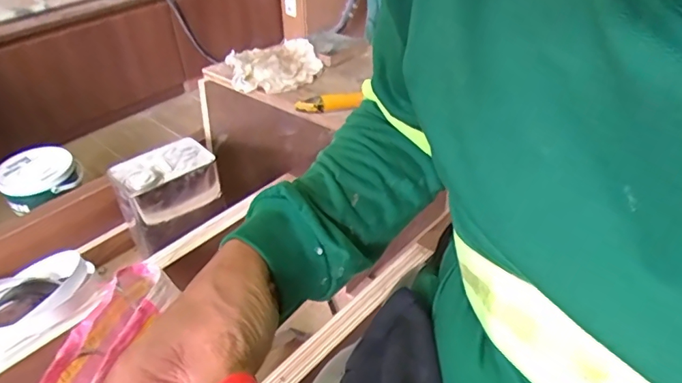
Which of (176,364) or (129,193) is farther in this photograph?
(129,193)

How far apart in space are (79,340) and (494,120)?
55.0 centimetres

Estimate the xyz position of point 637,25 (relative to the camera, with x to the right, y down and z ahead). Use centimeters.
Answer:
(10.2, -5.7, 17.0)

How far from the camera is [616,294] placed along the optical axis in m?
0.209

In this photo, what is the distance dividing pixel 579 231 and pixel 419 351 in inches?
5.79

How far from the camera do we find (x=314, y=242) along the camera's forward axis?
1.123 ft

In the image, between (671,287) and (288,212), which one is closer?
(671,287)

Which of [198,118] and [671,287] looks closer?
[671,287]

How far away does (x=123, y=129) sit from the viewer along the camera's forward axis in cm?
166.4

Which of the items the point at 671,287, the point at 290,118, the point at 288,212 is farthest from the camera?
the point at 290,118

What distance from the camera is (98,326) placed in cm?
62.0

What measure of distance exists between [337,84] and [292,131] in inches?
9.96

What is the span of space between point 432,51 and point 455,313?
180 millimetres

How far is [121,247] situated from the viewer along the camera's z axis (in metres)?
0.971

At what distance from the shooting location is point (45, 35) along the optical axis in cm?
128.9

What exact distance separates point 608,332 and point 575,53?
119 millimetres

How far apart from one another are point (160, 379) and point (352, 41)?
2.558 feet

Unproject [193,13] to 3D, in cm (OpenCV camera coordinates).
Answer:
(-51.9, -62.5, 173.8)

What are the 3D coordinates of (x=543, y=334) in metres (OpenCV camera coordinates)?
(0.104, 0.074, 0.253)

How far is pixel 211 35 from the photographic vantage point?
6.163ft

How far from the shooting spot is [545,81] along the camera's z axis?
0.215m

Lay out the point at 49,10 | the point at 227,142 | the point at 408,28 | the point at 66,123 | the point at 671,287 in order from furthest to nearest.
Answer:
the point at 66,123 > the point at 49,10 > the point at 227,142 > the point at 408,28 > the point at 671,287

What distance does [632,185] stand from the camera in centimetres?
19.4
